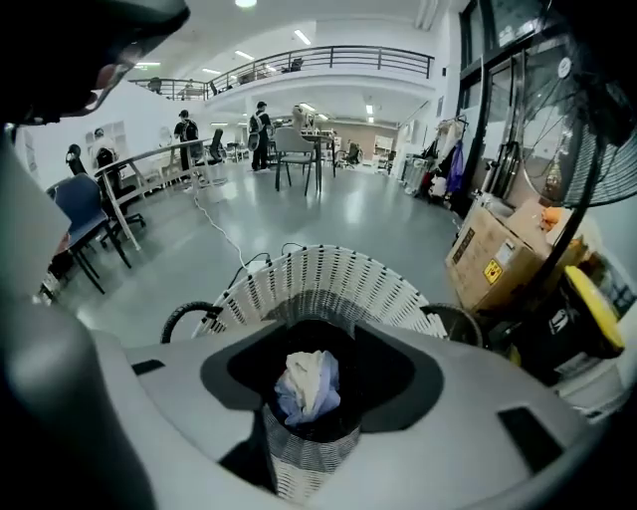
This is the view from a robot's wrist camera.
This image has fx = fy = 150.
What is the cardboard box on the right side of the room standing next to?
It is next to a black bin with a yellow rim or lid.
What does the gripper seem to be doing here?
It seems to be moving crumpled cloth into or out of a white woven basket.
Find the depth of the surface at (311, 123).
4.16 metres
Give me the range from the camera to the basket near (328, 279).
0.39 metres
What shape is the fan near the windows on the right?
Round
